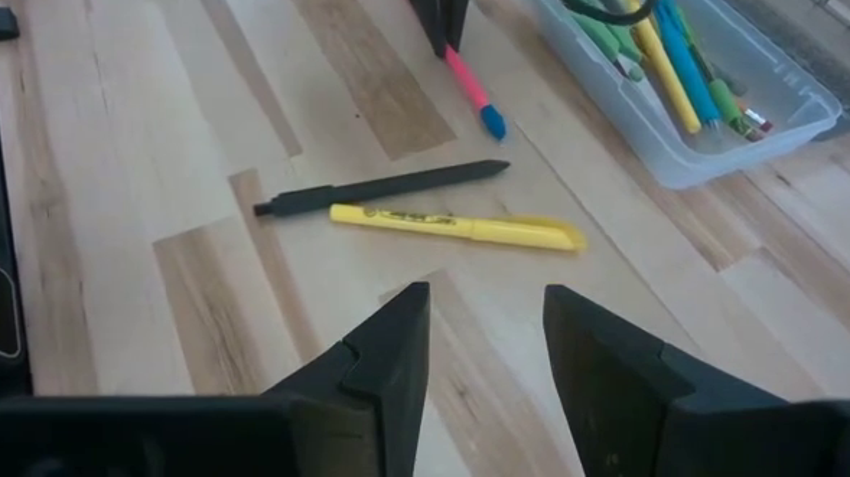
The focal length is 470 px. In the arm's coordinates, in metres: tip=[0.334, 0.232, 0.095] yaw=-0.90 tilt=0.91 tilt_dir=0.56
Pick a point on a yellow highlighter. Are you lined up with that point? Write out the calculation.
Yellow highlighter: pixel (540, 232)
Spot straight below the gripper: (433, 397)
Gap right in the image: about 0.056 m
Gap up in the image: about 0.085 m
Image right, in the arm's axes = (cos(yaw), sin(yaw)) = (cos(-0.90), sin(-0.90)) = (0.622, -0.783)
Image up, in the arm's axes = (-sin(yaw), cos(yaw)) = (0.783, 0.622)
Move = gap right * image right + gap up * image up = 0.056 * (0.622, -0.783) + 0.085 * (0.783, 0.622) = (0.101, 0.009) m
Target = tip + move = (0.334, 0.232) + (0.101, 0.009) = (0.435, 0.241) m
Length of the move = sqrt(0.101^2 + 0.009^2) = 0.101 m
Lined up (within 0.02 m)? 0.101 >= 0.02, so no
